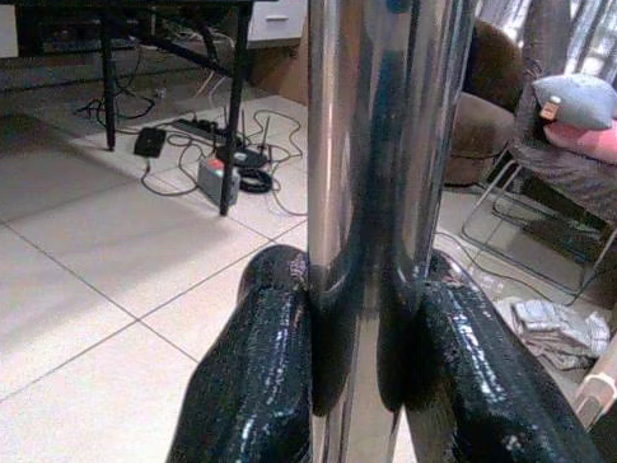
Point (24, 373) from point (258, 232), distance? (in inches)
Close to 29.4 in.
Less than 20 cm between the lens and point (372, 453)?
Yes.
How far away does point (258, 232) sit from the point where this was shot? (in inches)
I'd estimate 61.7 in.
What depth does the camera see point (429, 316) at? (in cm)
That's 7.9 cm.
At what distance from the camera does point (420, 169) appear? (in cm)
6.8 cm or so.
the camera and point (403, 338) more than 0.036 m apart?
Yes.
